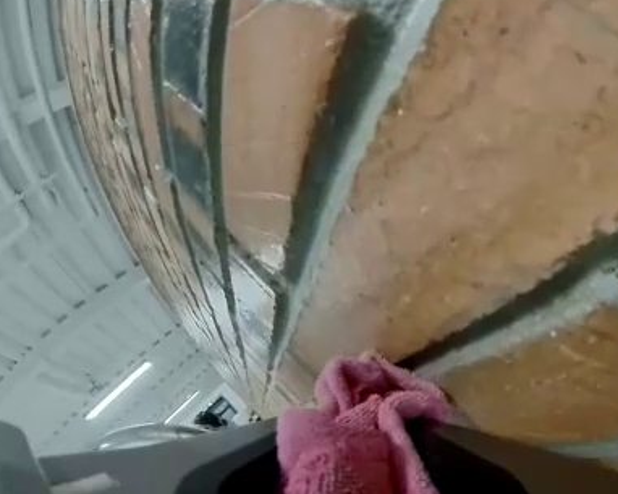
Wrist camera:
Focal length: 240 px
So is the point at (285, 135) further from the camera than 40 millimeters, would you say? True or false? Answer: True.
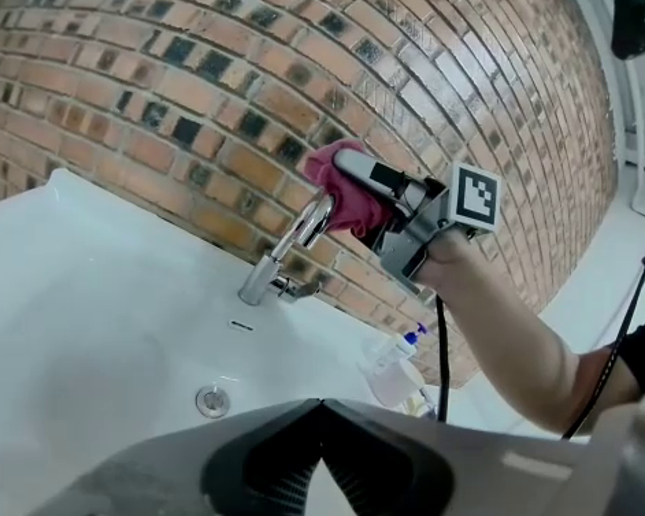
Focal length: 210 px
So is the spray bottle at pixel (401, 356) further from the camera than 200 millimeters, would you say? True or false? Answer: True.
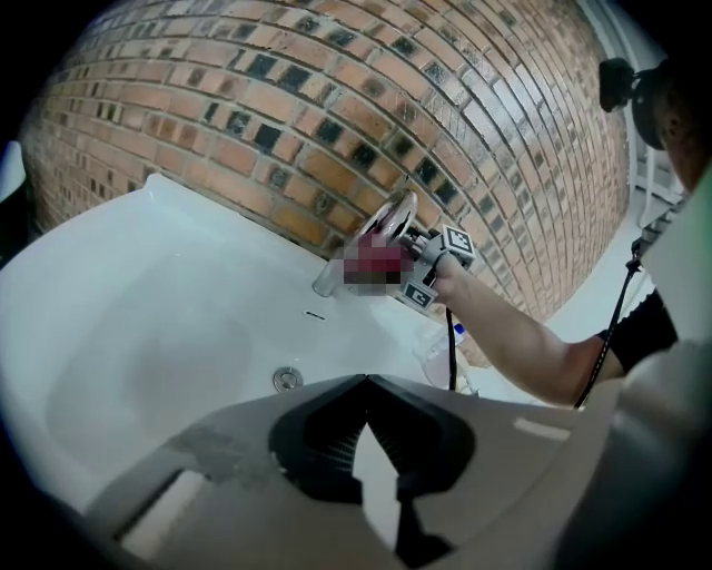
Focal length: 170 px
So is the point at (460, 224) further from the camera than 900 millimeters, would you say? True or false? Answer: False.
